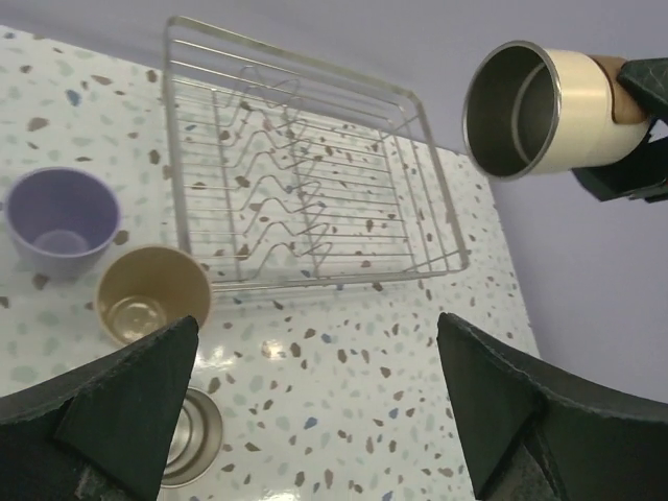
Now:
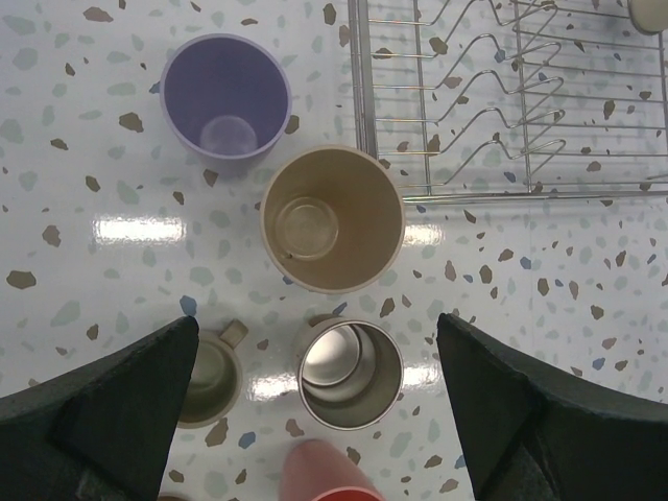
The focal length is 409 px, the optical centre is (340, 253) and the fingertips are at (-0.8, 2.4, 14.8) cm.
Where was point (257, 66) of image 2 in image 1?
[89, 190]
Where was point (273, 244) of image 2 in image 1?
[112, 332]
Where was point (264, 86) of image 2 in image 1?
[95, 205]
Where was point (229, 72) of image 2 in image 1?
[65, 194]
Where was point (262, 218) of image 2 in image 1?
[96, 311]
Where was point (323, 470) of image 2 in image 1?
out of view
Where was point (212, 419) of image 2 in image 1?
out of view
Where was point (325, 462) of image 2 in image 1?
out of view
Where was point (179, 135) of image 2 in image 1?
[15, 237]
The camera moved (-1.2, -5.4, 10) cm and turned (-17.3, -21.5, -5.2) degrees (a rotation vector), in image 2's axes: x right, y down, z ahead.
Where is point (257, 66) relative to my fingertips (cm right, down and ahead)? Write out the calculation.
Same point in image 1: (89, 190)
Lens distortion: small, but the shift is too small to rely on once the turn is undone
Depth ≈ 26.7 cm
Right of the camera ≈ -5.5 cm
Down from the camera ≈ -12.4 cm
From the fingertips = (right, down, depth) − fingertips = (-5.5, -12.4, 26.7) − (-0.8, 2.4, 14.8) = (-4.7, -14.8, 11.9) cm
Would the fingertips close on that exact spot? no
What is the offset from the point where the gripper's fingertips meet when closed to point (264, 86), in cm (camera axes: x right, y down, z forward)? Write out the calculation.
Same point in image 1: (95, 205)
Lens distortion: small, but the shift is too small to rely on once the turn is undone
Depth ≈ 28.3 cm
Right of the camera ≈ -5.3 cm
Down from the camera ≈ -11.7 cm
From the fingertips = (right, down, depth) − fingertips = (-5.3, -11.7, 28.3) − (-0.8, 2.4, 14.8) = (-4.5, -14.1, 13.5) cm
Would the fingertips close on that exact spot? no
